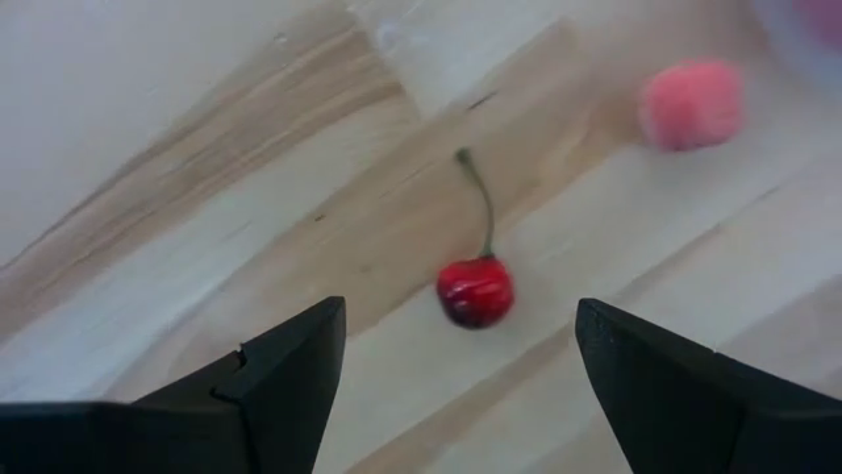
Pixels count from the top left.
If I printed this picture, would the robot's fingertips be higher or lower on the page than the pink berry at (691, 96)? lower
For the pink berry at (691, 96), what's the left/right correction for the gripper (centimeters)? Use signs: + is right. 6
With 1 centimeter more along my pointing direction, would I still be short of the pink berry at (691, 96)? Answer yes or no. yes
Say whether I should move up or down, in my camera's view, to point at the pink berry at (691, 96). up
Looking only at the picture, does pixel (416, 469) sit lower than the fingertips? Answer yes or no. yes
